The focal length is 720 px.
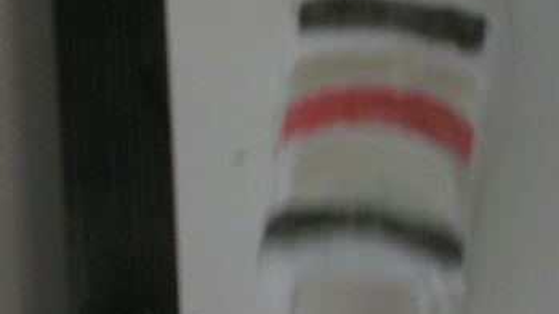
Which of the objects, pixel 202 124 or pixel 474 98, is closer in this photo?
pixel 474 98

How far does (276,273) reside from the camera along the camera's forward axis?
0.534 feet

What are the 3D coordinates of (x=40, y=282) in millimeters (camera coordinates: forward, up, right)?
(235, -39, -73)

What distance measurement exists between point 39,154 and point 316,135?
0.111 metres

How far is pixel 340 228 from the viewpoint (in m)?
0.154

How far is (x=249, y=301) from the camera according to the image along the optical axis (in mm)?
204

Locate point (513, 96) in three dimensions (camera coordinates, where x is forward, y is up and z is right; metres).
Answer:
(0.187, 0.016, 0.061)

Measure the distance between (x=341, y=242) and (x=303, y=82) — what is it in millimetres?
38

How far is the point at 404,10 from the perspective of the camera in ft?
0.529

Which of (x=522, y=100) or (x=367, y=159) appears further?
(x=522, y=100)

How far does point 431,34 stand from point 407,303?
61mm

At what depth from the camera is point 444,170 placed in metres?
0.158

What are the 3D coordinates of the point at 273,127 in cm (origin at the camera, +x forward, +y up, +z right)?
(19.9, 0.8, -0.2)

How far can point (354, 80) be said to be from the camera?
0.524 ft

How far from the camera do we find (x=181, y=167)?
0.670 feet

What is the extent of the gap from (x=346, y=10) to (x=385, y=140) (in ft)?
0.102

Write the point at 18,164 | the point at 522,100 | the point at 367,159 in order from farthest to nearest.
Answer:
the point at 18,164, the point at 522,100, the point at 367,159

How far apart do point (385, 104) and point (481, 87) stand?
2.5 centimetres

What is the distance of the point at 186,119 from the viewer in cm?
20.3

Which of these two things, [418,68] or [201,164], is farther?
[201,164]

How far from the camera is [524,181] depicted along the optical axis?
187mm

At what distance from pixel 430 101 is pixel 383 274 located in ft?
0.130

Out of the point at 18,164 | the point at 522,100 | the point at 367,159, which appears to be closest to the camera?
the point at 367,159
